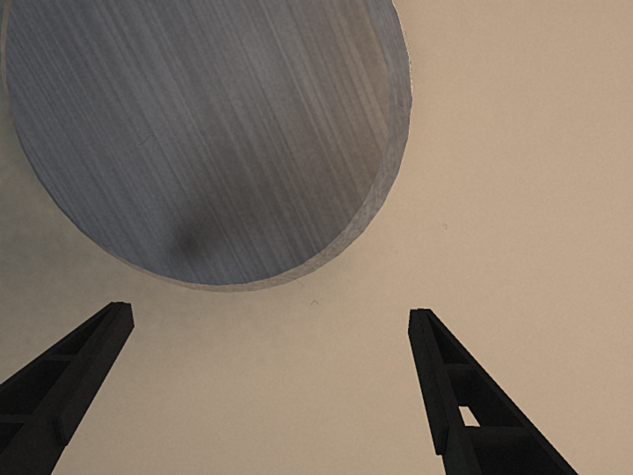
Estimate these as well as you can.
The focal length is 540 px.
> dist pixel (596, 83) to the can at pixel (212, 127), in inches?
3.4
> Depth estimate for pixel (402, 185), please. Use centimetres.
13.9
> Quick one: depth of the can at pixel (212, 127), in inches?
4.1
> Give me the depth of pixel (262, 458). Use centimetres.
18.5
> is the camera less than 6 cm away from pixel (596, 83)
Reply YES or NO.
NO.
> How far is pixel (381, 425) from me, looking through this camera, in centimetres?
17.1
